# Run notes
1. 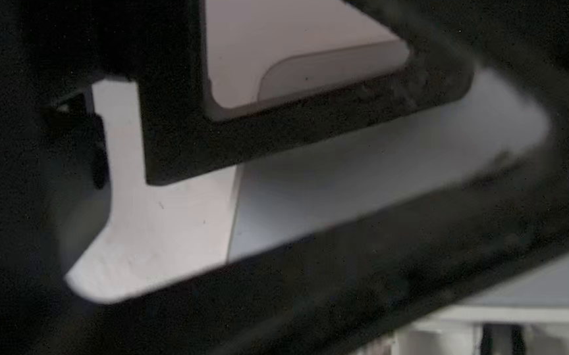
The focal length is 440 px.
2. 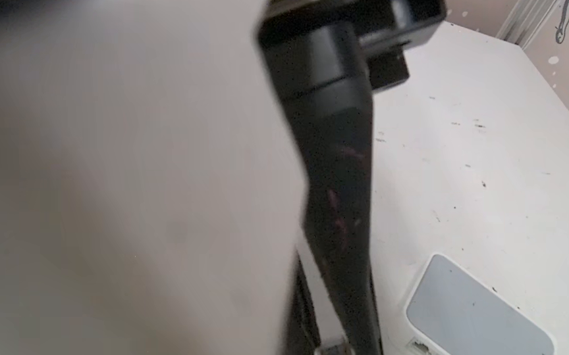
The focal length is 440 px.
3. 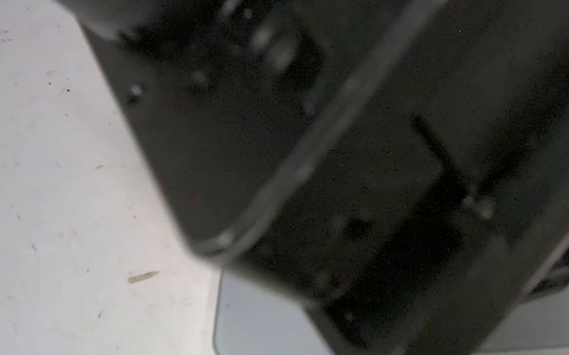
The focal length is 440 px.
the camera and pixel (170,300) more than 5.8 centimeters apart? yes
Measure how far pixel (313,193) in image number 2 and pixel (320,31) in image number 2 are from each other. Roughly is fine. 3 centimeters
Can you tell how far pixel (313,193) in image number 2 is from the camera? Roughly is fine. 9 centimeters
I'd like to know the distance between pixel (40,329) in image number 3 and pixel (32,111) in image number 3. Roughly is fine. 10 centimeters
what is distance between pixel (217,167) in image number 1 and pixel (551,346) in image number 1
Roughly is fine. 9 centimeters
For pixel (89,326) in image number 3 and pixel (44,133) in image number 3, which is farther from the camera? pixel (44,133) in image number 3
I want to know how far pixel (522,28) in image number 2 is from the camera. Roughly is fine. 72 centimeters
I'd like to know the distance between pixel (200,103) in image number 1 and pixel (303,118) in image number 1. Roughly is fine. 2 centimeters
